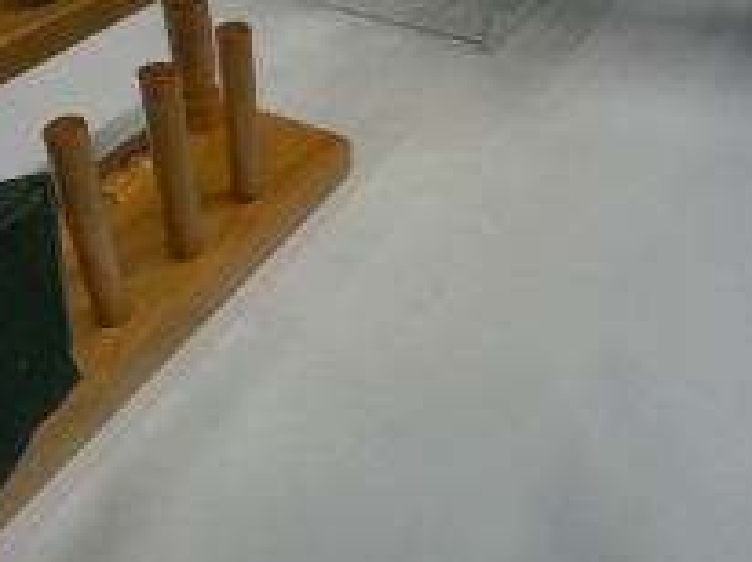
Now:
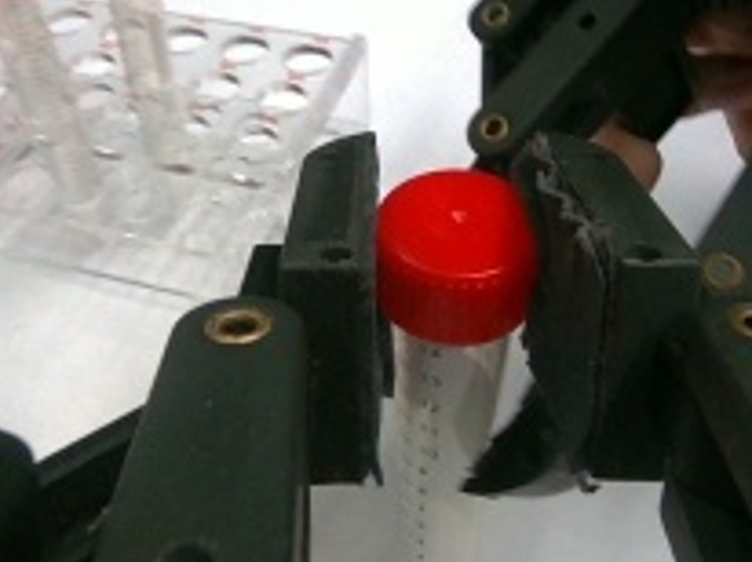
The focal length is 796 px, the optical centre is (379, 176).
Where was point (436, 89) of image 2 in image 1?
out of view
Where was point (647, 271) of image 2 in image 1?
on the gripper
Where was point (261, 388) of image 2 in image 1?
on the gripper
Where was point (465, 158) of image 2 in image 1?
out of view
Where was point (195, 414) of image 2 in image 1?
on the gripper
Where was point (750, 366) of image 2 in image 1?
on the gripper
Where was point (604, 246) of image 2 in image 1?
on the gripper
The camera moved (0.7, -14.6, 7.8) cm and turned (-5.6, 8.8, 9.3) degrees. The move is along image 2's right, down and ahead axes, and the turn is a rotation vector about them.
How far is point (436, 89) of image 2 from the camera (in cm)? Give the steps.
Same point in image 1: out of view, so can't triangulate
Depth by eye ~ 38.0 cm
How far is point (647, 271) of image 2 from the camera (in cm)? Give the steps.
Same point in image 1: it moves with the camera, so can't triangulate
Depth by eye ~ 7.0 cm
